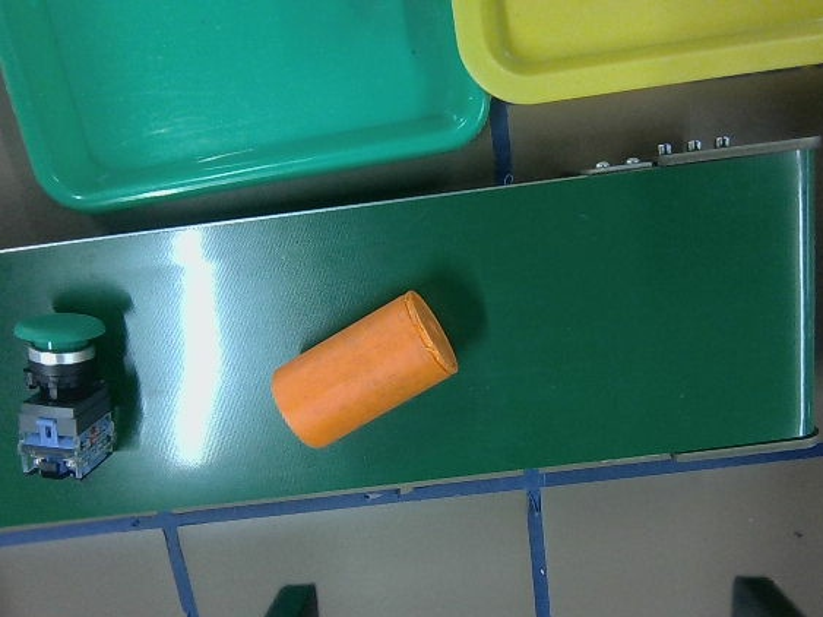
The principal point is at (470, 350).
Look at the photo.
### vector from the fingertips to the green button, camera axes (x right, y down, z forward), in cm?
(-21.1, -6.7, 16.9)

